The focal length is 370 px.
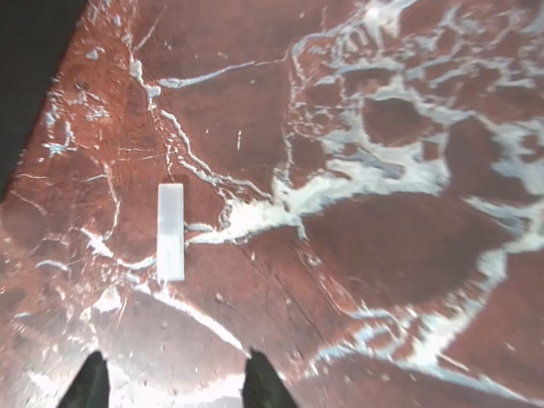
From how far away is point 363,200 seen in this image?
17.9cm

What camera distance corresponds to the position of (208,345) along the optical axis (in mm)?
174

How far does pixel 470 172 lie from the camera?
182 millimetres

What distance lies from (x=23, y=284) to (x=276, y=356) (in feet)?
0.409

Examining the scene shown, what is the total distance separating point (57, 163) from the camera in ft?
0.549

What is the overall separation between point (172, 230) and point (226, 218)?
25mm

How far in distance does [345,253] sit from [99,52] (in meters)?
0.147

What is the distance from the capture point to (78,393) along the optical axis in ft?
0.247

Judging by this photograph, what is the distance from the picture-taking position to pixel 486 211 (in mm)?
182

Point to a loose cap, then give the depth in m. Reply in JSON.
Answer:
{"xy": [171, 232], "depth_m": 0.168}

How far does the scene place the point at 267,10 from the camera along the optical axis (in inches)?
6.90

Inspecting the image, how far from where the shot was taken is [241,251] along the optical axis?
17.5cm

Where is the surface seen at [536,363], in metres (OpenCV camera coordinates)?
(0.097, 0.056, 0.184)

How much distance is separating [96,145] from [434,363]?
170 millimetres

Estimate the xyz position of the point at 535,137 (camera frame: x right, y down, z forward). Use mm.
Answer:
(103, -27, 184)
